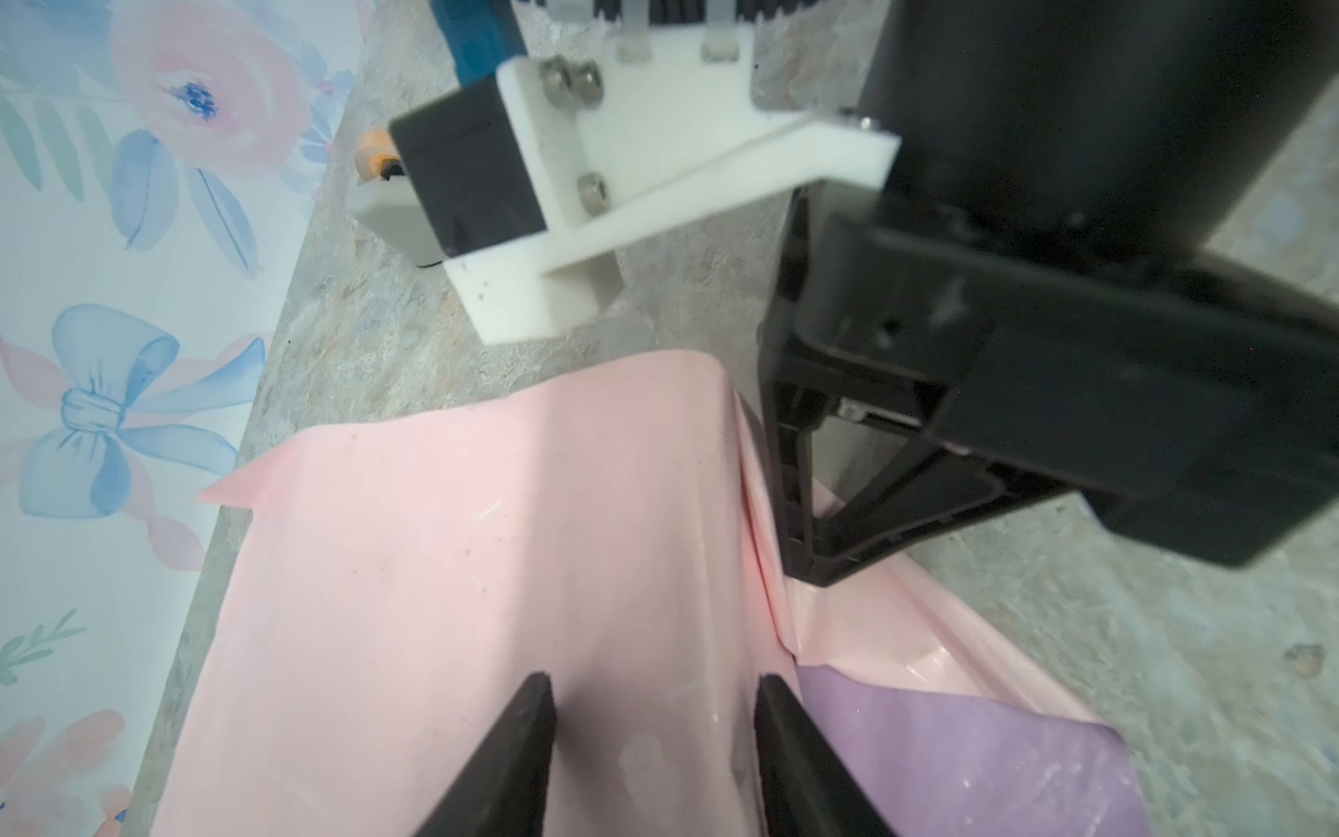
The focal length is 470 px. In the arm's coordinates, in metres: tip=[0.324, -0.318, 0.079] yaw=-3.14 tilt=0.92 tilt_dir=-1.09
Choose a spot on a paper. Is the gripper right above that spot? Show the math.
Paper: pixel (470, 581)
Spot straight below the gripper: (655, 700)
Offset right in the picture ≈ -0.049 m
Offset up in the picture ≈ 0.022 m
Picture right, in the arm's axes = (cos(yaw), sin(yaw)) = (cos(-3.14), sin(-3.14)) = (-1.000, -0.002)
Picture up, in the arm's axes = (-sin(yaw), cos(yaw)) = (0.002, -1.000)
Move = offset right × picture right + offset up × picture up = -0.049 × (-1.000, -0.002) + 0.022 × (0.002, -1.000) = (0.049, -0.022) m
Target = tip + move = (0.324, -0.318) + (0.049, -0.022) = (0.373, -0.340) m
Distance to move = √(0.049² + (-0.022)²) = 0.054 m
Lined up (within 0.02 m)? 0.054 ≥ 0.02, so no
